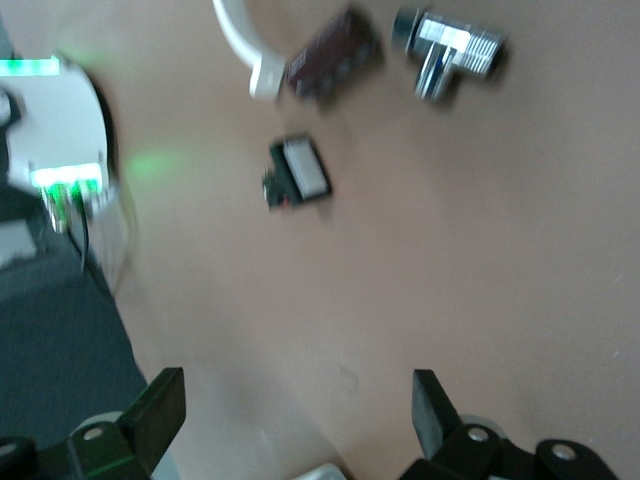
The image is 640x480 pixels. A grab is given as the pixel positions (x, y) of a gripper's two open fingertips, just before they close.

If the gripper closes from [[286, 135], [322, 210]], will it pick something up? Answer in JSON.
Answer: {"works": true}

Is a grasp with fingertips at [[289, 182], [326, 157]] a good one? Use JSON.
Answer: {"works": true}

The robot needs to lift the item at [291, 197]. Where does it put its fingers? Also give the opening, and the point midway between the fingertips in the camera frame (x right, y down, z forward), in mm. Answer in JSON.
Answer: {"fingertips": [[282, 120], [331, 221]], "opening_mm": 87, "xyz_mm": [-13, -57, 299]}

